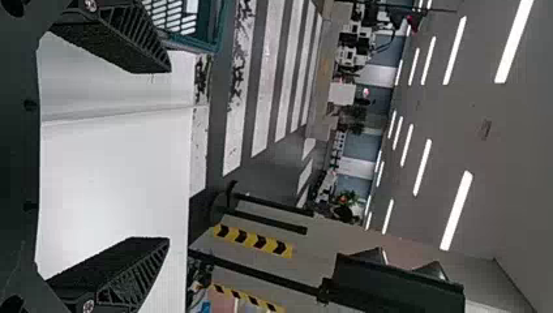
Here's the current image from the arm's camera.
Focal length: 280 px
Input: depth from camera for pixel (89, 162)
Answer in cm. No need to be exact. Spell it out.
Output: forty-three centimetres
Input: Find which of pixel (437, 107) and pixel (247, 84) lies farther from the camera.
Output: pixel (437, 107)
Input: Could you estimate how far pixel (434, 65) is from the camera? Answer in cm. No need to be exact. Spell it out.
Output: six hundred ninety-nine centimetres
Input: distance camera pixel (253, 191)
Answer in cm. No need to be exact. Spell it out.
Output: three hundred seventy-six centimetres
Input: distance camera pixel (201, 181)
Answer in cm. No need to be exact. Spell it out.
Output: two hundred thirty-eight centimetres
